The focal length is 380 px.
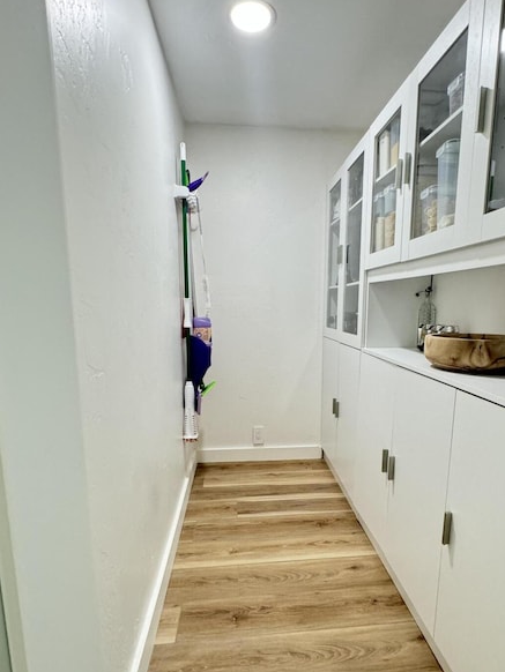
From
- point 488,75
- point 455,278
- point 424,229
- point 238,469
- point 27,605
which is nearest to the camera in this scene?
point 27,605

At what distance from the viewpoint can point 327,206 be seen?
2.58 m

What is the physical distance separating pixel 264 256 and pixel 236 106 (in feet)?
2.81

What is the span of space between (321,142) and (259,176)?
18.4 inches

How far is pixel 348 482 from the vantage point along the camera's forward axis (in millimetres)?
2017

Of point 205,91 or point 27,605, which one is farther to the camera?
point 205,91

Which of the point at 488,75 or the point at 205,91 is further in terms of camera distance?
the point at 205,91

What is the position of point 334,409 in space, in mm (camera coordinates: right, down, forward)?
(533, 480, 2316)

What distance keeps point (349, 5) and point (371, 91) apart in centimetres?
64

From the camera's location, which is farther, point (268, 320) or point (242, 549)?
point (268, 320)

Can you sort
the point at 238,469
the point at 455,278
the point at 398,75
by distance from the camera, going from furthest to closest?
the point at 238,469, the point at 398,75, the point at 455,278

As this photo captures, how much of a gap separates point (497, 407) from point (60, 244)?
936 millimetres

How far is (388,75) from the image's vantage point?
6.26 ft

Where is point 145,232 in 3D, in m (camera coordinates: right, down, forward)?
(-0.36, -0.34, 1.36)

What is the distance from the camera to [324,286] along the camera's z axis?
266 cm

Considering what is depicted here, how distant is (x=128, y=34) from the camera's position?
1251mm

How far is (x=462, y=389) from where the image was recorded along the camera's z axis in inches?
38.5

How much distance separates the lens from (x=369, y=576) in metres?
1.49

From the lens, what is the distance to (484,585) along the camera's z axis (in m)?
0.84

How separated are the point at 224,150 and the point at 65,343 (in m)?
2.38

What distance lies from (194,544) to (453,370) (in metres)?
1.42

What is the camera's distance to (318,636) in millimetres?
1203

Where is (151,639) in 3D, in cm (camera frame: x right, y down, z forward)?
(-33, 102, 119)
